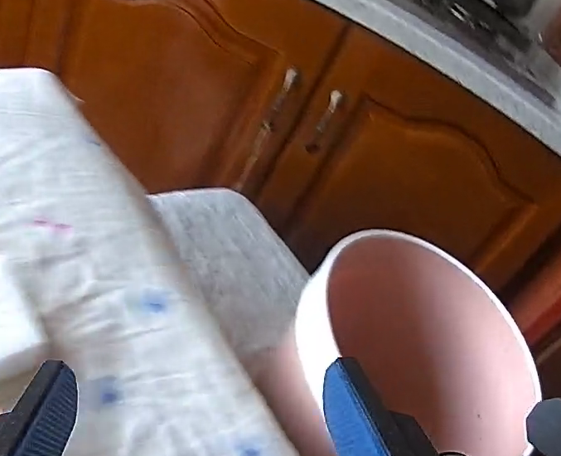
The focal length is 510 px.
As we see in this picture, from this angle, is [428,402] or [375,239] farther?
[428,402]

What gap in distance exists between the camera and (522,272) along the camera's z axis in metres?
0.840

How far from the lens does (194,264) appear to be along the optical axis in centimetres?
61.0

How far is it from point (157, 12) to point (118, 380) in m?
0.586

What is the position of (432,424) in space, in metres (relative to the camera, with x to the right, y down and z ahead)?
(0.141, 0.172, 0.420)

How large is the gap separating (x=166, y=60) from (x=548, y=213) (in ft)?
2.074

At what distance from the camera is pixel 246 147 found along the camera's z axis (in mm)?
771

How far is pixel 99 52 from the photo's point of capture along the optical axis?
71.7 cm

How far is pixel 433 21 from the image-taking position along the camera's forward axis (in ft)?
2.265

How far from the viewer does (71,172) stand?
30.3cm

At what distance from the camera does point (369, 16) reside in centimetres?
60.6

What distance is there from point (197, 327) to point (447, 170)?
56.3 cm

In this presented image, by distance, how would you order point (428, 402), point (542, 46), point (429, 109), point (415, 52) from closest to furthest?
point (428, 402), point (415, 52), point (429, 109), point (542, 46)

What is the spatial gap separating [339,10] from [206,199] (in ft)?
1.030

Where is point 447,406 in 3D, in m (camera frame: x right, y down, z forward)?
(0.152, 0.154, 0.415)

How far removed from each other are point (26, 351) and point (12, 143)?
0.160 meters

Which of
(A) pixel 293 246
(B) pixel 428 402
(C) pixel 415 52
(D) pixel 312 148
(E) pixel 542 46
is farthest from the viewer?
(E) pixel 542 46

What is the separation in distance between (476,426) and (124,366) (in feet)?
0.964

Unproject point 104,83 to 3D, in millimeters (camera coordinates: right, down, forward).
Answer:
(-270, -230, 747)

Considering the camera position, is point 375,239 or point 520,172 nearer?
point 375,239

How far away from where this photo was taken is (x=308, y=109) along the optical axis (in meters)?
0.718

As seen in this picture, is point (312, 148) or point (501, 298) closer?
point (312, 148)

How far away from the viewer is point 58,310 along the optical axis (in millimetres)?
239
